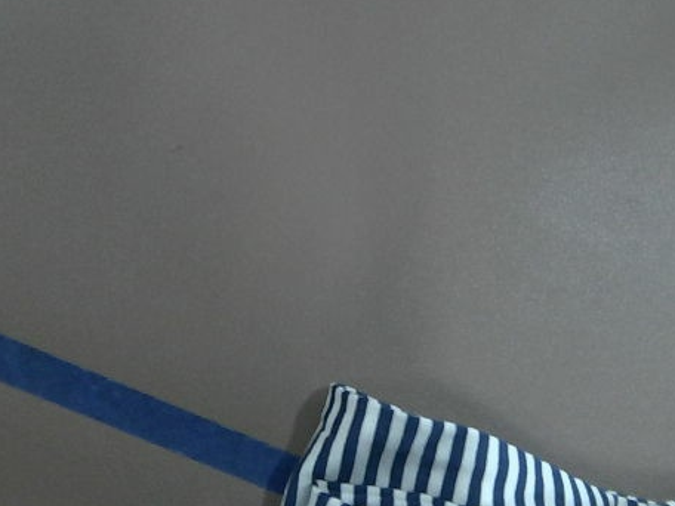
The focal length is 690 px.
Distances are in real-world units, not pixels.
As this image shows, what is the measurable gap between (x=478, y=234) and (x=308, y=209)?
50 millimetres

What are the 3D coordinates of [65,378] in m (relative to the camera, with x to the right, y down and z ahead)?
(-0.067, 0.031, 0.171)

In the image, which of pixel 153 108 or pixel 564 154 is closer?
pixel 153 108

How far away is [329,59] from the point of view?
0.664 feet

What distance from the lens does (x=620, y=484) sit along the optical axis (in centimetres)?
19.1

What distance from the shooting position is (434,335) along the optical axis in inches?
7.50

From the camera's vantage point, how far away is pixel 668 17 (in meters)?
0.230

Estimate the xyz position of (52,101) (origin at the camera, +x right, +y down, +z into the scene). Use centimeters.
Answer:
(-7.5, -4.0, 18.4)

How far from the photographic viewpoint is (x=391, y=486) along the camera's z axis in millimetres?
177

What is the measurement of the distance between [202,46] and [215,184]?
4.1 centimetres

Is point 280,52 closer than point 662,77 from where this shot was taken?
Yes

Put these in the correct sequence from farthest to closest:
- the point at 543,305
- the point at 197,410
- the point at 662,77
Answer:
the point at 662,77, the point at 543,305, the point at 197,410

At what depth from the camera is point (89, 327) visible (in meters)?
0.174

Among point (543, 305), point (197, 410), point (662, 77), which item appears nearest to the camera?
point (197, 410)

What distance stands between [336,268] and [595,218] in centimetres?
8.2

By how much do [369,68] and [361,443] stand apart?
0.107 meters

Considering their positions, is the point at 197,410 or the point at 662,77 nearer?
the point at 197,410

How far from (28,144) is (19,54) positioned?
0.026 metres

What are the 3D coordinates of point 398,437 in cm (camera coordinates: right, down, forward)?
(1.6, 4.8, 17.8)

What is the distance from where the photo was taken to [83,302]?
175 millimetres

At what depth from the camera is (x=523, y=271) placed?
0.199 meters

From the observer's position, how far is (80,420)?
0.169m
